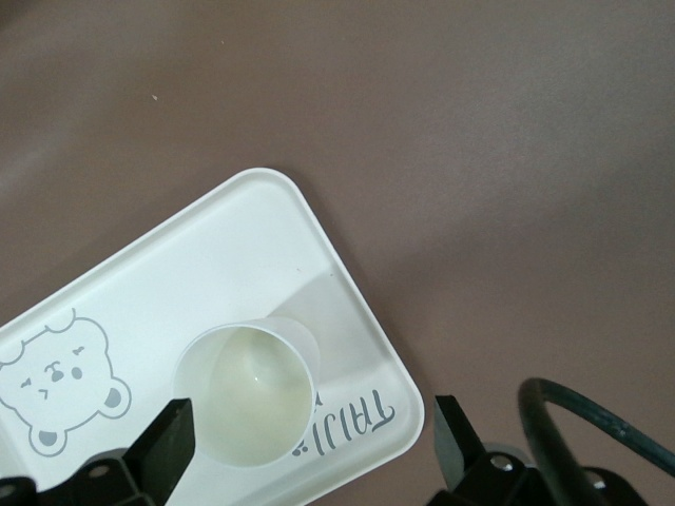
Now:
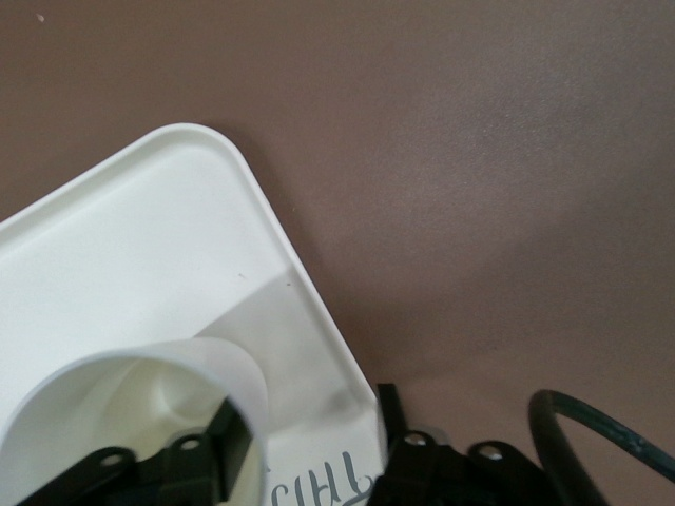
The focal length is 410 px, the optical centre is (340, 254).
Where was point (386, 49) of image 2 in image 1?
[394, 109]
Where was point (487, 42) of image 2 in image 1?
[465, 101]
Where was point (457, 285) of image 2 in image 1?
[449, 272]
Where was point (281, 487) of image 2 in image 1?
[330, 415]
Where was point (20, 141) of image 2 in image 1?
[142, 182]
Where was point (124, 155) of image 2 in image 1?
[218, 191]
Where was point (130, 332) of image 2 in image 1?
[223, 312]
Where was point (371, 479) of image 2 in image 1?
[393, 408]
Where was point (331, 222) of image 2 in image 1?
[360, 231]
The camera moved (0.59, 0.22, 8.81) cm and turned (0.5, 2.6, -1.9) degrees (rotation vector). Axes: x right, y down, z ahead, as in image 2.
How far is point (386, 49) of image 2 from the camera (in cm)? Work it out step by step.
Same point in image 1: (394, 109)
Lens distortion: small
Without the rotation = (394, 109) rotated by (-0.5, -2.6, 1.9) degrees = (380, 115)
Disparity in y = 115 − 49 = 66 px
Pixels from centre = 115 − 254 = -139 px
Depth = (focal length × move down − pixels from centre × move ahead) / disparity = (410 × 0.22 − (-139) × 8.81) / 66 = (90.2 − (-1224.59)) / 66 = 1314.79 / 66 = 19.9 cm
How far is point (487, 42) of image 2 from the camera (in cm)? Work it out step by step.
Same point in image 1: (465, 101)
Lens distortion: small
Without the rotation = (465, 101) rotated by (-0.5, -2.6, 1.9) degrees = (449, 111)
Disparity in y = 111 − 42 = 69 px
Pixels from centre = 111 − 254 = -143 px
Depth = (focal length × move down − pixels from centre × move ahead) / disparity = (410 × 0.22 − (-143) × 8.81) / 69 = (90.2 − (-1259.83)) / 69 = 1350.03 / 69 = 19.6 cm
